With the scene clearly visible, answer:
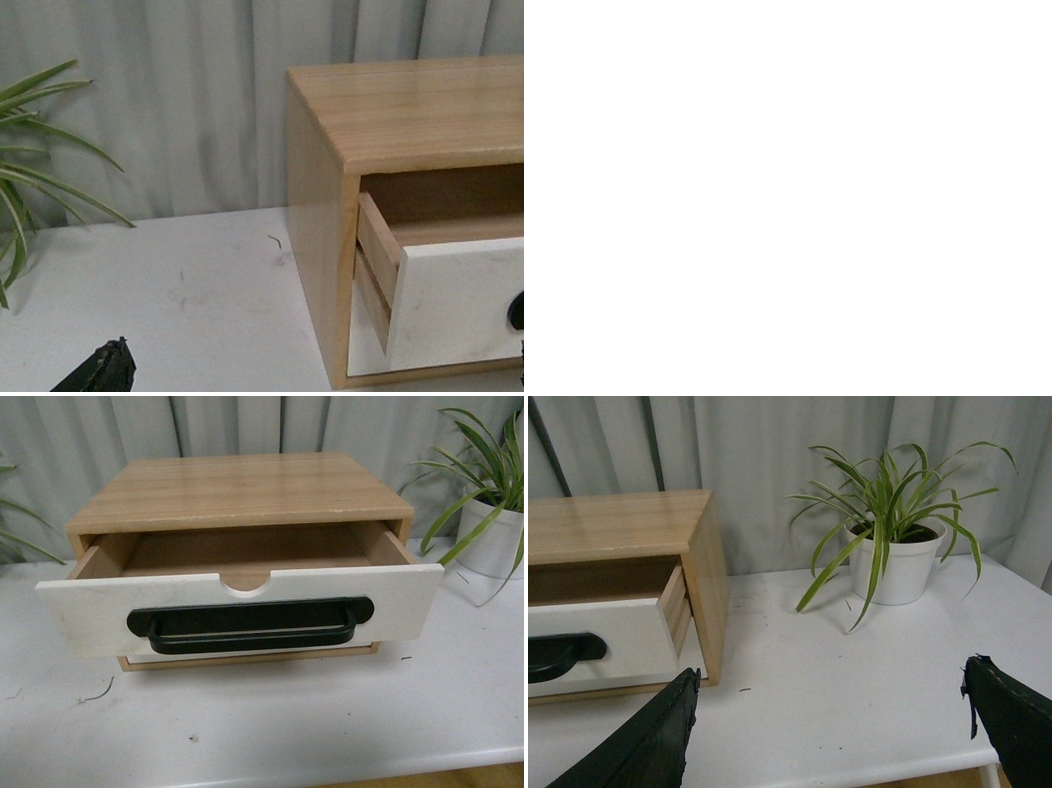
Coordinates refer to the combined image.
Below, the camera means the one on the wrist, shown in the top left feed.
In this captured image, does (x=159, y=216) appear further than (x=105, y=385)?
Yes

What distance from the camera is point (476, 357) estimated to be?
262 mm

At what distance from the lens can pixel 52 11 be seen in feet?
1.666

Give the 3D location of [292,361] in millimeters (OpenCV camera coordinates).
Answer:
(27, 146, 417)

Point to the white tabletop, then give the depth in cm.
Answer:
(207, 332), 45.4 cm

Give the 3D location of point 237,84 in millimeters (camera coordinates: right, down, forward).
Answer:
(-29, -128, 573)

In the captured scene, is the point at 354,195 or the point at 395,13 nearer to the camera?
the point at 354,195

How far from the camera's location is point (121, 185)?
0.615 metres

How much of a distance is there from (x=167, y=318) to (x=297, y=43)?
0.326m

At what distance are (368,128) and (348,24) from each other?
0.855 feet

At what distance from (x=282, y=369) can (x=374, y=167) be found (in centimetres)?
20.8

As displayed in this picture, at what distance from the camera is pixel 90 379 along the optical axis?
3.24 inches

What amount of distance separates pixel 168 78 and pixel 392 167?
1.107ft

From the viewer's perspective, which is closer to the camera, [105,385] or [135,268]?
[105,385]

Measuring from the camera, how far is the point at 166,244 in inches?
23.26

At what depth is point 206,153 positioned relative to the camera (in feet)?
1.996

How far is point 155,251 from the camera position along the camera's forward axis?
578 mm

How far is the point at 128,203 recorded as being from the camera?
629 mm
